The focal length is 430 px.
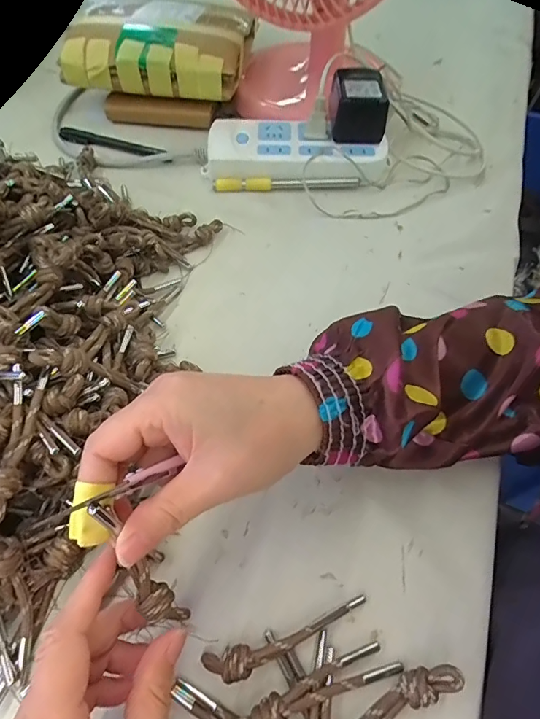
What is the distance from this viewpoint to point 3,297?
0.977ft

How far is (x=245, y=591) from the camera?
0.824 feet

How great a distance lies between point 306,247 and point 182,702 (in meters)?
0.347

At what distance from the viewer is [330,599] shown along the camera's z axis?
24.8 centimetres

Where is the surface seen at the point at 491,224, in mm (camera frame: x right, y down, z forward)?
(211, -128, 407)

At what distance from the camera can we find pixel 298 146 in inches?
17.32

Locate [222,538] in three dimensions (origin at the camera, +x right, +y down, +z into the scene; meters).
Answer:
(-0.030, 0.111, 0.265)

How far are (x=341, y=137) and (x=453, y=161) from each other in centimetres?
12.0

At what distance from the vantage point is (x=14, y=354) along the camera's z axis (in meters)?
0.240

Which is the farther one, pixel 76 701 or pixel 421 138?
pixel 421 138

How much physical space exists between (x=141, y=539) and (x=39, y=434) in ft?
0.297

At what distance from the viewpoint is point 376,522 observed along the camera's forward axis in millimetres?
270

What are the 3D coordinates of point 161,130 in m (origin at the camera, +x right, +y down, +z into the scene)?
(-0.128, -0.271, 0.505)

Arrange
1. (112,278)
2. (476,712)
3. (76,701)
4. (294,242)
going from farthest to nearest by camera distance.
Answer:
(294,242) → (112,278) → (476,712) → (76,701)

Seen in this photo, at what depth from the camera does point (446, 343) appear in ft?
0.786

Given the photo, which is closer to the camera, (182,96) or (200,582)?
(200,582)

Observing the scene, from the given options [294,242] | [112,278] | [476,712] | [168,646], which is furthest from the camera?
[294,242]

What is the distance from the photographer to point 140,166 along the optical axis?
471 millimetres

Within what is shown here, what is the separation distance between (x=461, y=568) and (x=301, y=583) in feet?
0.311

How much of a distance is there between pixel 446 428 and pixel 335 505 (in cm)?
8.8

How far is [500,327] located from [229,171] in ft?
1.003

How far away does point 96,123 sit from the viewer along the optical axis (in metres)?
0.501

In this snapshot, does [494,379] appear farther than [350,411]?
Yes
